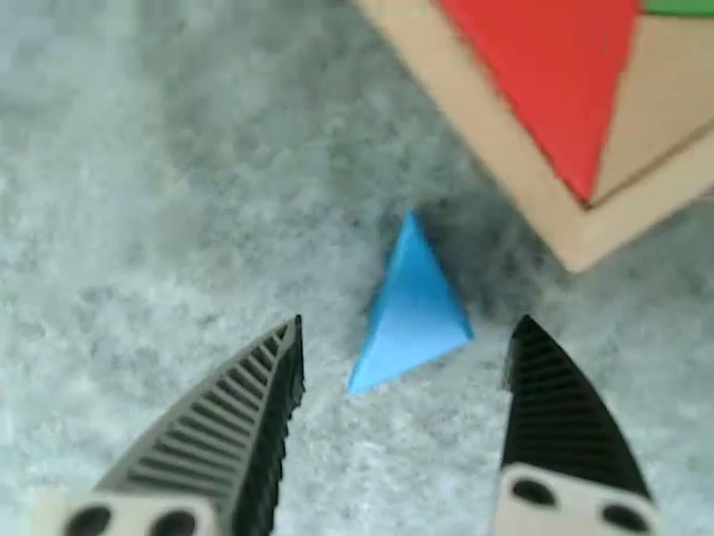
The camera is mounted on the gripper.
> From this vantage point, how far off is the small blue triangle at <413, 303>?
11 centimeters
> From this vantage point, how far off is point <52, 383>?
15 centimeters
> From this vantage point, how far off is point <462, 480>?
14 centimeters
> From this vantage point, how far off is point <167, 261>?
13 centimeters
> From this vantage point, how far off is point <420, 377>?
13 centimeters
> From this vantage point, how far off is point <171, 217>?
12 centimeters
